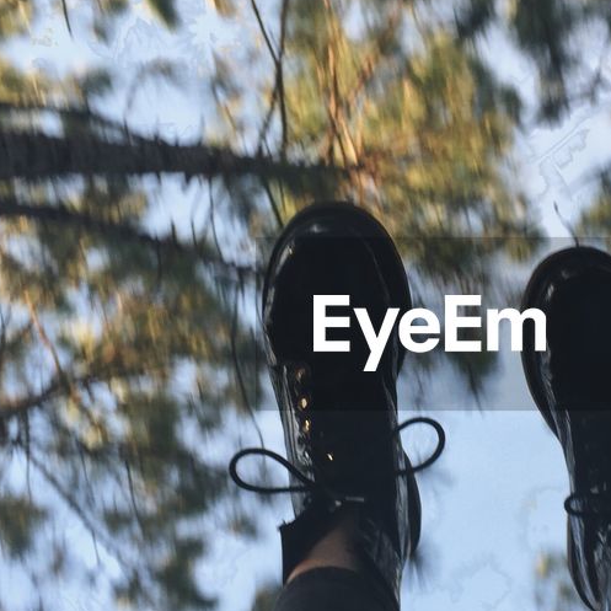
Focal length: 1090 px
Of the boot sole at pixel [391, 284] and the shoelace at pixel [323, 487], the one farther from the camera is the boot sole.
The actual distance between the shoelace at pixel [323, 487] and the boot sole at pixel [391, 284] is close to 19cm.
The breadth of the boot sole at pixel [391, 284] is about 11cm.
